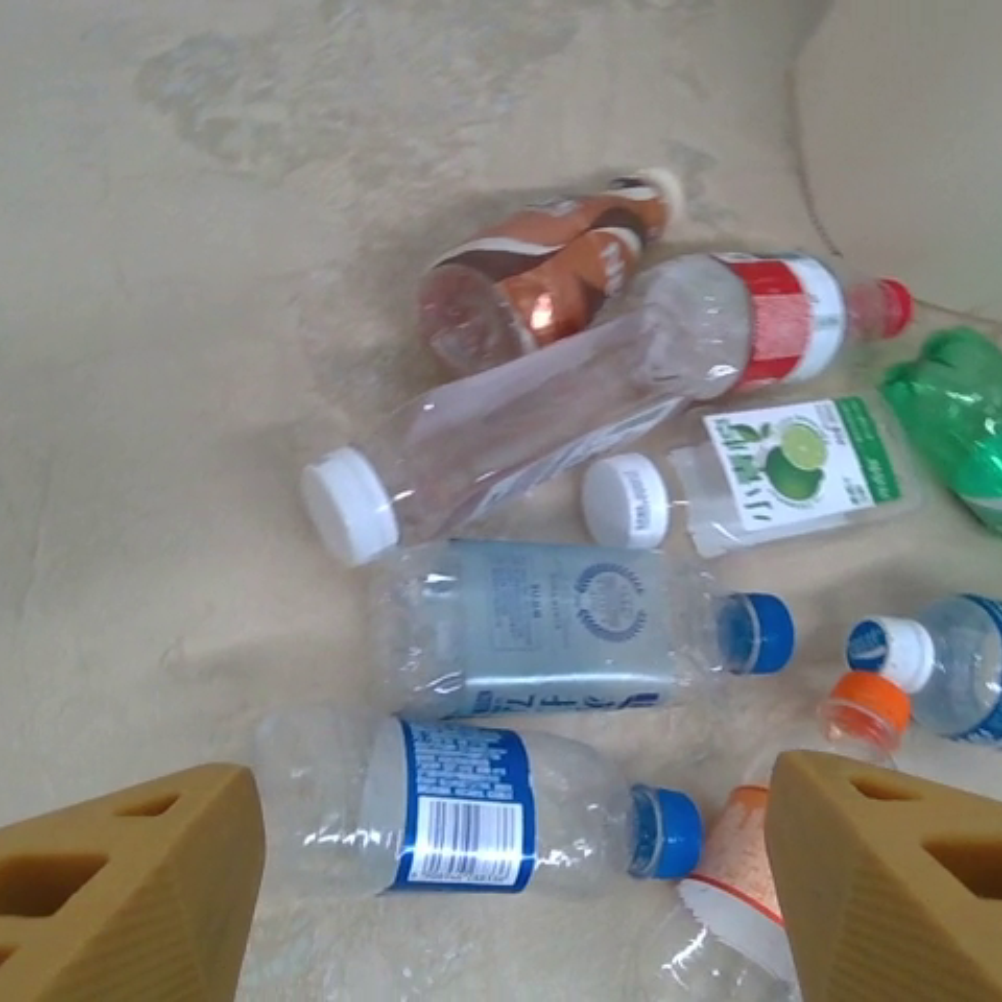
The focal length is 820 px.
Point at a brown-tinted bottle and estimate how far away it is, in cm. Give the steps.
Location: (541, 282)
Edges: (528, 210), (577, 330)
Apparent span = √((577 − 528)² + (330 − 210)²) = 130 px
Actual span ≈ 5.2 cm
Distance = focal length × actual span ÷ apparent span = 820 × 5.2 ÷ 130 = 32.8 cm
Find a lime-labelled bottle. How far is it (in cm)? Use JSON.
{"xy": [771, 464], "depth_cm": 34.6}
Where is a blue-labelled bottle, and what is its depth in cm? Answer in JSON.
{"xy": [468, 790], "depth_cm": 24.6}
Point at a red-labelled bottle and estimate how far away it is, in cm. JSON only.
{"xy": [781, 314], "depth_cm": 34.3}
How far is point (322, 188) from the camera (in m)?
0.369
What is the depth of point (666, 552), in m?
0.306
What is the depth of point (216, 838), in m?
0.082
